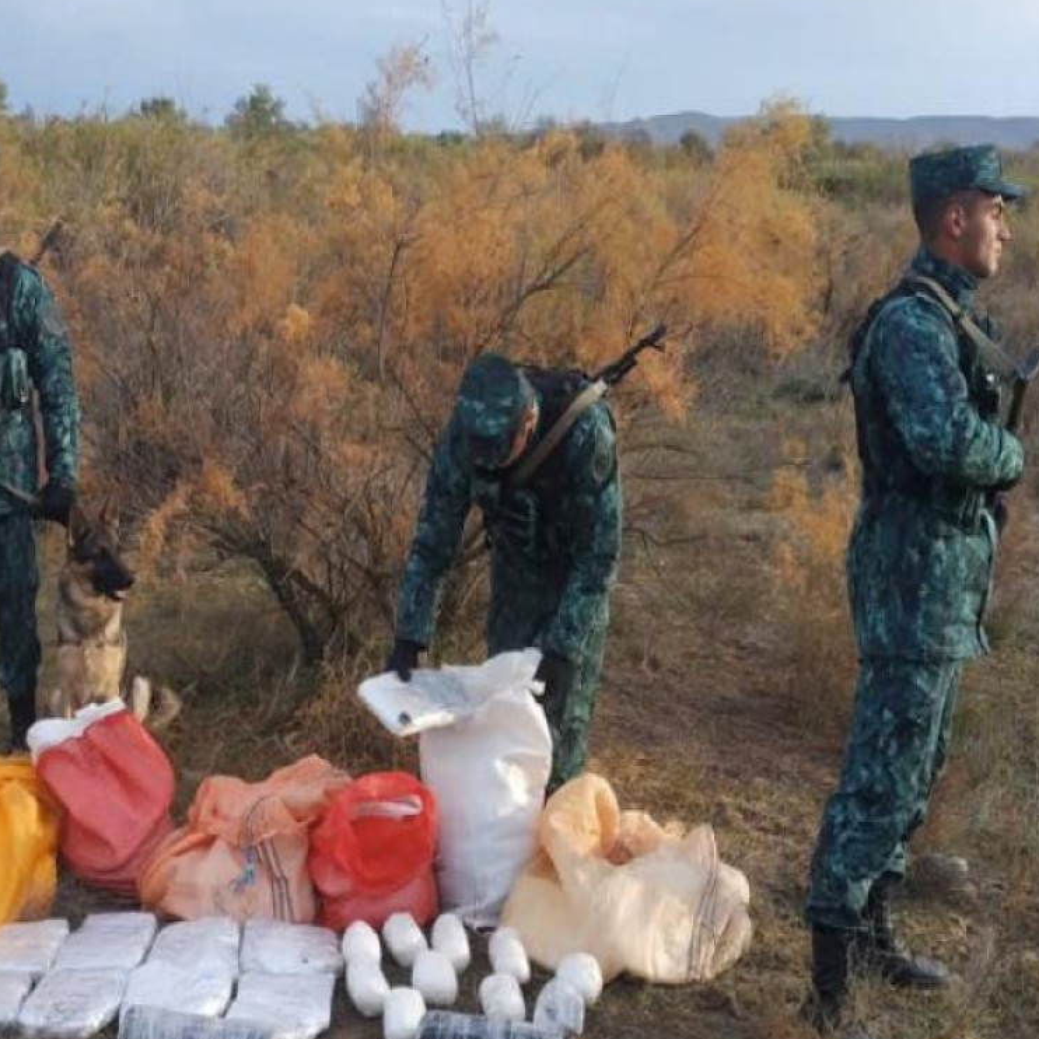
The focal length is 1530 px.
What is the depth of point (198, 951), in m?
3.83
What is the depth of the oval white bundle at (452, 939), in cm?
383.2
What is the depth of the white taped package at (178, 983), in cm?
360.9
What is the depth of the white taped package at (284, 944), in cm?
382.0
